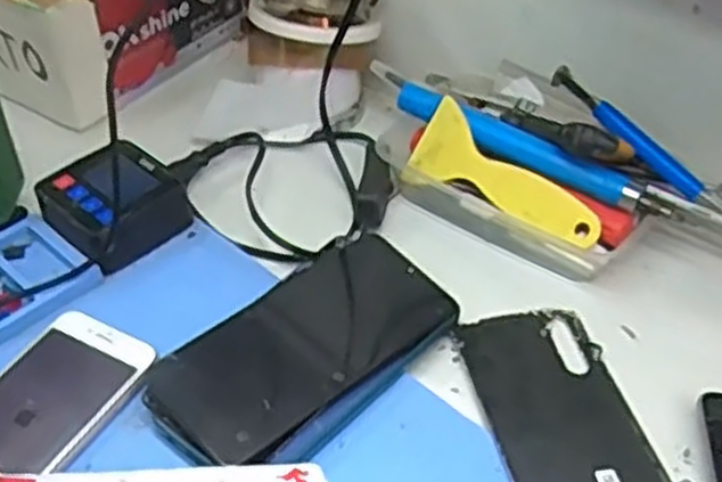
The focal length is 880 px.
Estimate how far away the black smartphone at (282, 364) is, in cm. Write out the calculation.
Edge pixels: (178, 445), (427, 277)
Physical size across the view ≈ 15.6 cm
Apparent size = √((427 - 178)² + (445 - 277)²) = 300 px
Distance from the camera = focal length · physical size / apparent size = 880 · 15.6 / 300 = 45.8 cm
